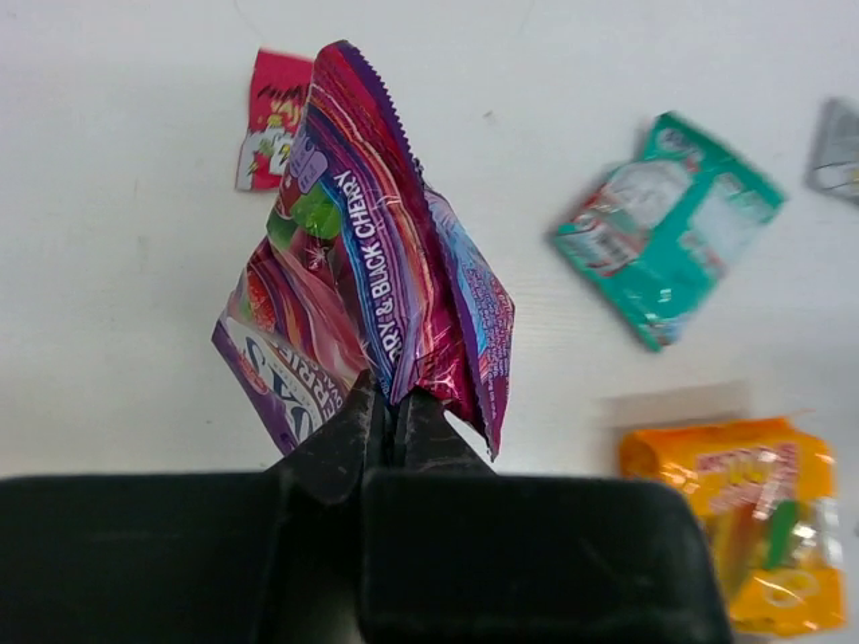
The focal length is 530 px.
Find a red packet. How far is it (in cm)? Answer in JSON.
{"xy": [282, 77], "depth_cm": 37.7}
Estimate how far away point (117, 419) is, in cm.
34.9
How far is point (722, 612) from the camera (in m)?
0.029
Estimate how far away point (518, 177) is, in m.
0.412
